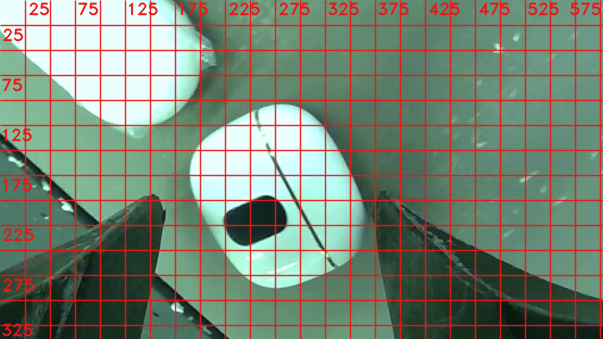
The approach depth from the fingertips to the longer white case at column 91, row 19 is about 3 centimetres.
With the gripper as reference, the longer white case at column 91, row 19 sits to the left.
